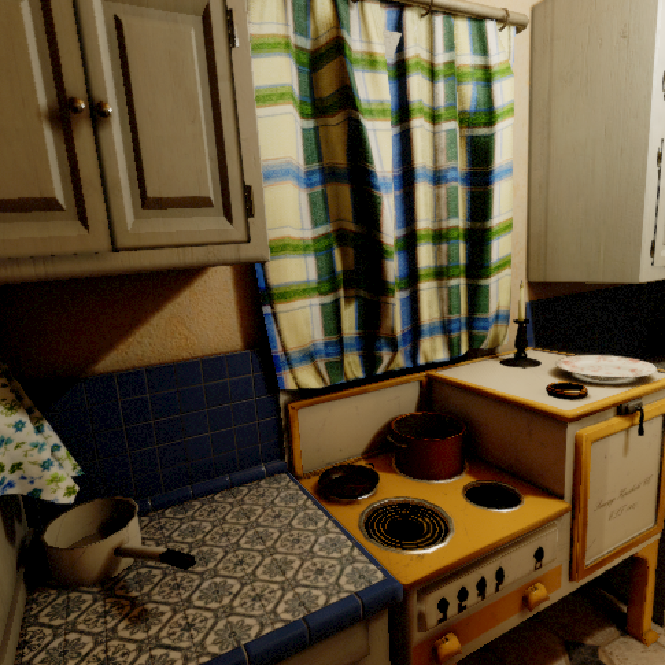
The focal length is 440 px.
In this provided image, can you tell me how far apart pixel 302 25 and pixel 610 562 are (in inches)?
79.4

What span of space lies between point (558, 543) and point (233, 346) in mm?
1176

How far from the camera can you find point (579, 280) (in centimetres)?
187

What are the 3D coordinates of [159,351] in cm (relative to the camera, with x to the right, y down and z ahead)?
(-53, 6, 132)

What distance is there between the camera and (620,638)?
5.72 ft

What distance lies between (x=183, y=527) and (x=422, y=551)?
2.20 feet

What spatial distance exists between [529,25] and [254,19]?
1.26 m

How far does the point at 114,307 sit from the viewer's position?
1241 millimetres

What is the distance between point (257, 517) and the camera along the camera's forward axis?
1258 millimetres

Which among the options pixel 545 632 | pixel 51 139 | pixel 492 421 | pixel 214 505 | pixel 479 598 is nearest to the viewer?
pixel 51 139

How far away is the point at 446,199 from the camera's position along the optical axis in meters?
1.69

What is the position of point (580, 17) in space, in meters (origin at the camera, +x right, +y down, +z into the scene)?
(0.92, -1.18, 1.73)

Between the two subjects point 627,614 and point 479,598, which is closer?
point 479,598

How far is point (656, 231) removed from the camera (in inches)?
65.6

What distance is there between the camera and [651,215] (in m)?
1.65

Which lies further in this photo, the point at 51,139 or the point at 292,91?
the point at 292,91

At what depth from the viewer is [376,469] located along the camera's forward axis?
5.20 feet

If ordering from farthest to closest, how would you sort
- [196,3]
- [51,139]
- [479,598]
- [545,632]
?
[545,632]
[479,598]
[196,3]
[51,139]

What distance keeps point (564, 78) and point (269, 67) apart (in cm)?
123

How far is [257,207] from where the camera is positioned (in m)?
0.90

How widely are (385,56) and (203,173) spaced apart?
41.2 inches

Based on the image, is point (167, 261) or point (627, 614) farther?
point (627, 614)

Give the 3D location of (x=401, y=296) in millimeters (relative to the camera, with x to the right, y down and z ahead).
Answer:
(259, -135, 1712)
